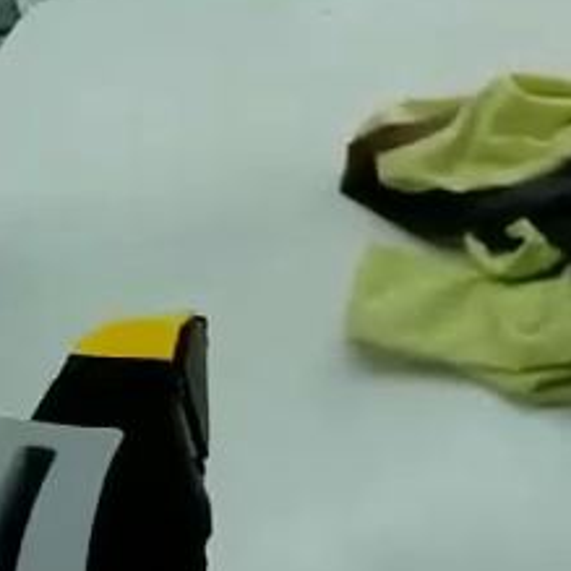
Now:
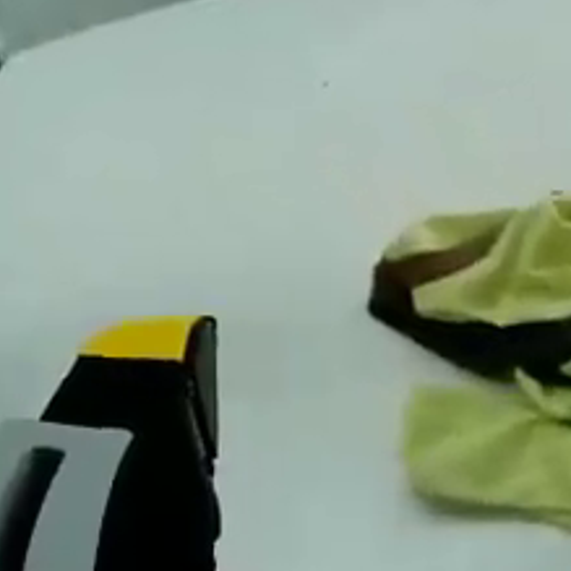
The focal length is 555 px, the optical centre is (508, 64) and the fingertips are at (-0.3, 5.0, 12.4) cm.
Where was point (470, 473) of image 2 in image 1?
[403, 322]
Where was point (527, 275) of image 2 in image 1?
[484, 142]
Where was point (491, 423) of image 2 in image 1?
[432, 279]
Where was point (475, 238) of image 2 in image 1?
[443, 114]
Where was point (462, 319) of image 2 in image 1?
[422, 188]
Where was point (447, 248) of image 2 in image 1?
[414, 121]
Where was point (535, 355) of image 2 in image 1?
[485, 220]
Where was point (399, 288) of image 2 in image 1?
[366, 159]
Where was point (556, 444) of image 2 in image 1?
[492, 300]
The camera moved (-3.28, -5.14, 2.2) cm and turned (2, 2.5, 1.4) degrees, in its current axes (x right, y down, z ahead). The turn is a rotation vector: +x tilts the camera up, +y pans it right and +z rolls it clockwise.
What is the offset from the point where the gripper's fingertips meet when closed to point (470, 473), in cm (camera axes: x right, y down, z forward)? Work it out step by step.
Same point in image 1: (403, 322)
Lens distortion: too large to triangulate
Depth ≈ 18.1 cm
Right of the camera ≈ -1.5 cm
Down from the camera ≈ 16.7 cm
Offset = (right, down, depth) - fingertips = (-1.5, 16.7, 18.1) - (-0.3, 5.0, 12.4) = (-1.2, 11.7, 5.7) cm
Between the fingers? no
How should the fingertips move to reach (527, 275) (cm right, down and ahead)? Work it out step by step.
Same point in image 1: (484, 142)
Lens distortion: too large to triangulate
Depth ≈ 25.4 cm
Right of the camera ≈ 0.9 cm
Down from the camera ≈ 10.2 cm
Offset = (right, down, depth) - fingertips = (0.9, 10.2, 25.4) - (-0.3, 5.0, 12.4) = (1.2, 5.2, 13.0) cm
Between the fingers? no
